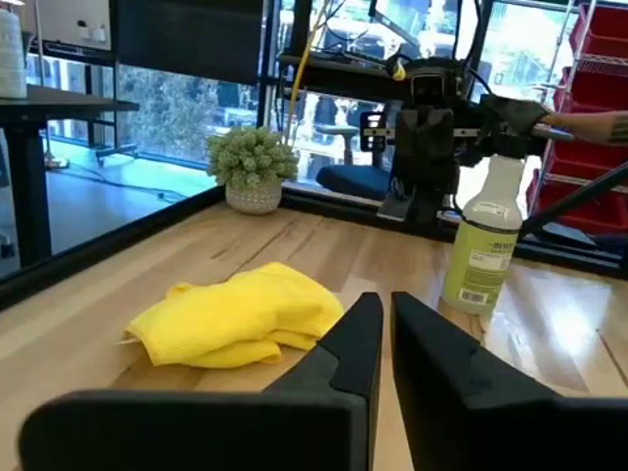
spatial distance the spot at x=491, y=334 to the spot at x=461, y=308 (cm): 5.0
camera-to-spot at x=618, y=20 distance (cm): 229.7
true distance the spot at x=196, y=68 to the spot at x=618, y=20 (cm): 291.7
